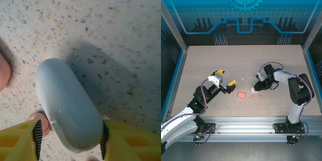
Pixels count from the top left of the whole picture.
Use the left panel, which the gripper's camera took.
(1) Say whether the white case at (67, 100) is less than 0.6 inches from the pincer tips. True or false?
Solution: false
